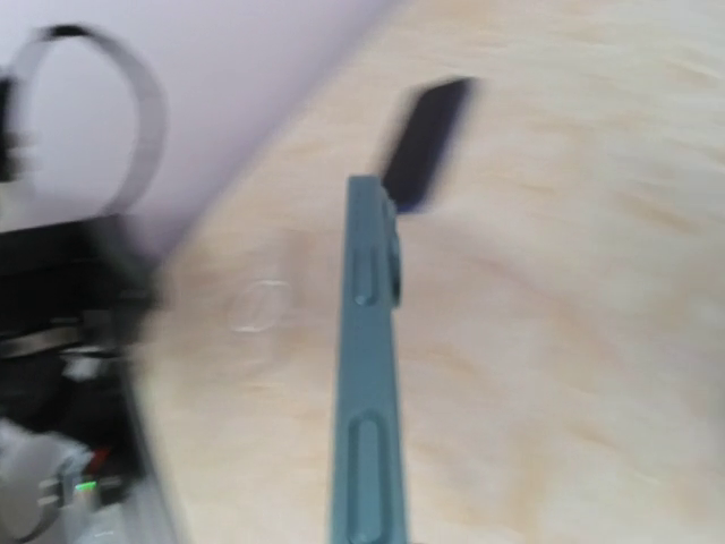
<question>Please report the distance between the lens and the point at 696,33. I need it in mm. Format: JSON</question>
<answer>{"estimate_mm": 361}</answer>
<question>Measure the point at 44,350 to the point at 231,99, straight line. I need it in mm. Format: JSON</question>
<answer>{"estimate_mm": 512}</answer>
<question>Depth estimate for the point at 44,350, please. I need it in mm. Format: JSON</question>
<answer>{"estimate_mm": 271}</answer>
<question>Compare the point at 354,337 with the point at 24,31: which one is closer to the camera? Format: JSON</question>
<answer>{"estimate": "point at 354,337"}</answer>
